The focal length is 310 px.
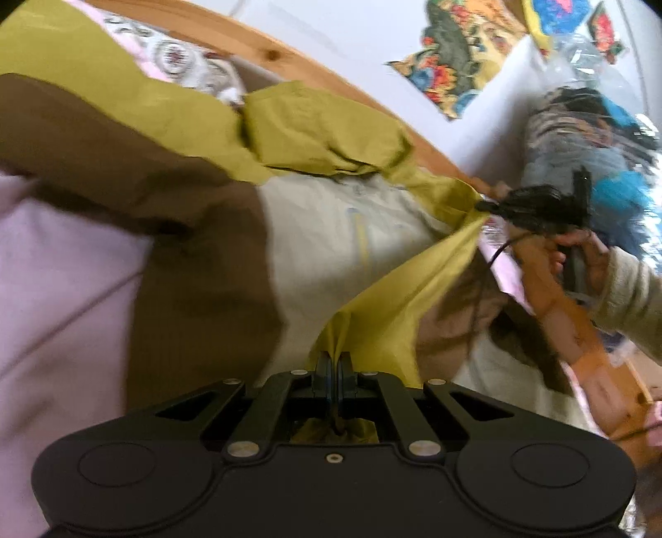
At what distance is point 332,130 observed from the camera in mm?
435

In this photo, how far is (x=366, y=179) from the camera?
53.7 centimetres

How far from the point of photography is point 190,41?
1.159 ft

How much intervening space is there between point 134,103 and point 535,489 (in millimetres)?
367

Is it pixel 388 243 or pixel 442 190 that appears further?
pixel 442 190

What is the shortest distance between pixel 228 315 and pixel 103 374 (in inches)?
4.10

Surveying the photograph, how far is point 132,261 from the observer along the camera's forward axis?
0.188 m

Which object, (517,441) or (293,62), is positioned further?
(293,62)

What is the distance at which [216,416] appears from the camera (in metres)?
0.071

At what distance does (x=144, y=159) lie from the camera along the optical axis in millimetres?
192

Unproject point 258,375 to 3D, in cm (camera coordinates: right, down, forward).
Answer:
(-5.2, 6.2, 20.4)

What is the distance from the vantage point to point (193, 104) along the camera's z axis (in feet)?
1.021

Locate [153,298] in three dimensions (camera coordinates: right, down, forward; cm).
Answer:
(-12.2, 0.9, 18.4)

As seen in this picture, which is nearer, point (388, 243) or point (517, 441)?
point (517, 441)

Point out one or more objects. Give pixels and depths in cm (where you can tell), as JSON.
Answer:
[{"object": "pink sheet", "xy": [62, 289]}, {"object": "big jacket", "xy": [331, 231], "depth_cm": 38.2}, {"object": "wooden bed rail", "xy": [257, 45], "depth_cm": 40.1}, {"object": "yellow sleeve", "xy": [396, 306]}]

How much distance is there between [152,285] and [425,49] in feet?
2.286

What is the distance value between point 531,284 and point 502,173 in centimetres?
39.0

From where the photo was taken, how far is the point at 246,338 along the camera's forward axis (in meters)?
0.217
